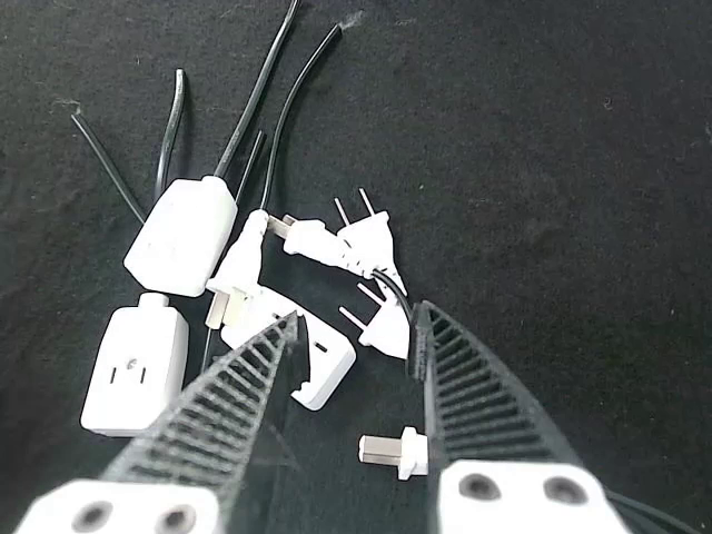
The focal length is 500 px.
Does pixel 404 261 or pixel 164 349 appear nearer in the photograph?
pixel 164 349

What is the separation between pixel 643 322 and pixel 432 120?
0.435 ft

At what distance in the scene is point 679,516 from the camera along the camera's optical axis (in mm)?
185

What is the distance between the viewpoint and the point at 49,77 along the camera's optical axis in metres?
0.27

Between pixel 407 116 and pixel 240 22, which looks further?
pixel 240 22

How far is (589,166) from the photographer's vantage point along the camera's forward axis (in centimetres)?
24.1

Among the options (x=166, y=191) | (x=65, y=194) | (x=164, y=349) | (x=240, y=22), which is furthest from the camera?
(x=240, y=22)

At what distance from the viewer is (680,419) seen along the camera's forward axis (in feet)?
0.65

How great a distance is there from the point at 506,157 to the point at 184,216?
5.98 inches

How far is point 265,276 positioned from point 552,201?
0.447ft

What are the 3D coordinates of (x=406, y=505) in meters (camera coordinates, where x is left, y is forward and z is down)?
(-0.021, 0.191, 0.092)

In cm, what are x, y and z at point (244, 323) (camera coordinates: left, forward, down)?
(4.3, 20.6, 2.6)

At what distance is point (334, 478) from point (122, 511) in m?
0.13

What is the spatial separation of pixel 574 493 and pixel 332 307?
0.15 meters

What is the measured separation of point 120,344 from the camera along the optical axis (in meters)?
0.20

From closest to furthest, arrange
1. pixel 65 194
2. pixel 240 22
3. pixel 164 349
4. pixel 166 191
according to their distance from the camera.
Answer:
pixel 164 349
pixel 166 191
pixel 65 194
pixel 240 22

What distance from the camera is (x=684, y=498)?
0.19m

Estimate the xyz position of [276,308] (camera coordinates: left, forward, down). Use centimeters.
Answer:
(3.0, 20.6, 2.0)

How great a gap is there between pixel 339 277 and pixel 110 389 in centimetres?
10.1

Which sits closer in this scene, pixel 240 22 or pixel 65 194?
pixel 65 194

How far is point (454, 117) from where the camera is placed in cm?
25.4

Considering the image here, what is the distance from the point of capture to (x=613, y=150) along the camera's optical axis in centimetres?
24.3

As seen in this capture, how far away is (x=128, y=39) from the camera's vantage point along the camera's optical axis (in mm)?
282
